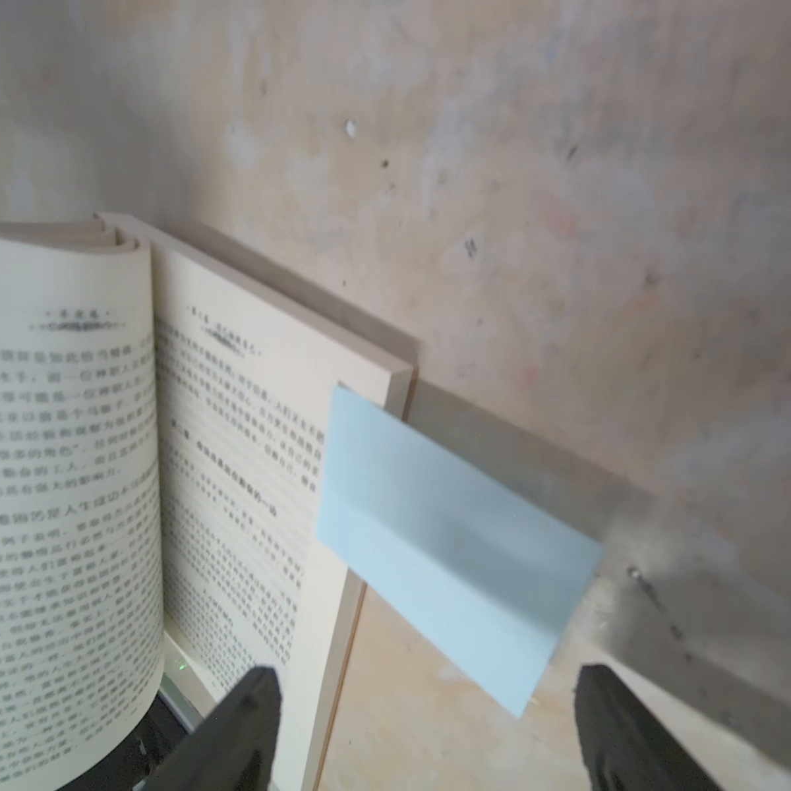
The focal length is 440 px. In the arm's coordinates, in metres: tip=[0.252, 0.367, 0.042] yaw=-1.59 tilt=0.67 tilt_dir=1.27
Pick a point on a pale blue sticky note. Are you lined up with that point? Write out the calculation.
Pale blue sticky note: pixel (474, 564)
Spot straight below the gripper: (500, 611)
Error right in the picture ≈ -0.008 m
Error up in the picture ≈ 0.010 m
Picture right, in the arm's axes = (cos(yaw), sin(yaw)) = (cos(-1.59), sin(-1.59)) = (-0.019, -1.000)
Picture up, in the arm's axes = (-sin(yaw), cos(yaw)) = (1.000, -0.019)
Move = error right × picture right + error up × picture up = -0.008 × (-0.019, -1.000) + 0.010 × (1.000, -0.019) = (0.010, 0.008) m
Goal = tip + move = (0.252, 0.367) + (0.010, 0.008) = (0.262, 0.375) m
Length of the move = √(0.010² + 0.008²) = 0.013 m
Lined up (within 0.02 m)? 0.013 < 0.02, so yes
